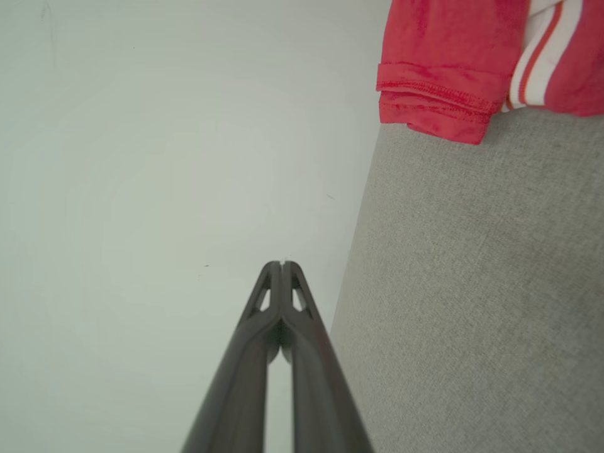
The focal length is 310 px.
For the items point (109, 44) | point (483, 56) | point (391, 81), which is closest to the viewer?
point (483, 56)

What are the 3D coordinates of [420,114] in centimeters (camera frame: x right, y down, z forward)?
(6.6, -6.2, 17.6)

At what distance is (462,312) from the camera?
0.666 feet

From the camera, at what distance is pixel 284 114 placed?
16.69 inches

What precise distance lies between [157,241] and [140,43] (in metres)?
0.261

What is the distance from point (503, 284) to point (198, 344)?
0.462 metres

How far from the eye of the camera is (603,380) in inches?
4.66

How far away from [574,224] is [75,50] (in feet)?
1.710

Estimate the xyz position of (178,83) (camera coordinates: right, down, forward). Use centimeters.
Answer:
(-15.8, -18.3, 38.6)

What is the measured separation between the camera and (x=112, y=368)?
1.560 feet

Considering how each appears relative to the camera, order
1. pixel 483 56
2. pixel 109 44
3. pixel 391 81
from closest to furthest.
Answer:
pixel 483 56 → pixel 391 81 → pixel 109 44

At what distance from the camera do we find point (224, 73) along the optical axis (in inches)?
15.53

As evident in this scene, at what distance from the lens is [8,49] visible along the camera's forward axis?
37.5 centimetres

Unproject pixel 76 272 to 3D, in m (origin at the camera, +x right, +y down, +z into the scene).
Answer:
(-0.333, 0.068, 0.436)

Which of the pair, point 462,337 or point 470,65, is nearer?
point 470,65

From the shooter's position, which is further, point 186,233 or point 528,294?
point 186,233

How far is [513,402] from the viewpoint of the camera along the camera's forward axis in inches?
6.19

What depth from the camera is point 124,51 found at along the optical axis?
375mm

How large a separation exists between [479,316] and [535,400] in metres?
0.050

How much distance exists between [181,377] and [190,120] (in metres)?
0.415

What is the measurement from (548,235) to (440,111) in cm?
7.8

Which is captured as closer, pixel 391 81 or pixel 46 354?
pixel 391 81

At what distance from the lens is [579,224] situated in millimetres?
135
